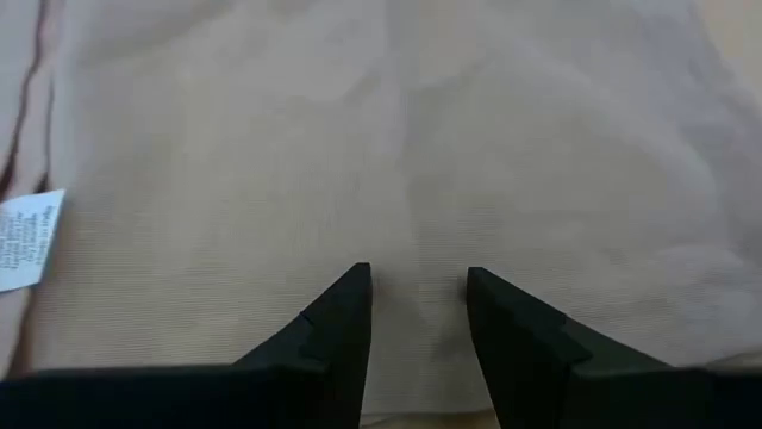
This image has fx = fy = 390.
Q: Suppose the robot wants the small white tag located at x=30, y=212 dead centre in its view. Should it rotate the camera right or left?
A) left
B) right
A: A
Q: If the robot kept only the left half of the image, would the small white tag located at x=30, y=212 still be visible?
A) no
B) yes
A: B
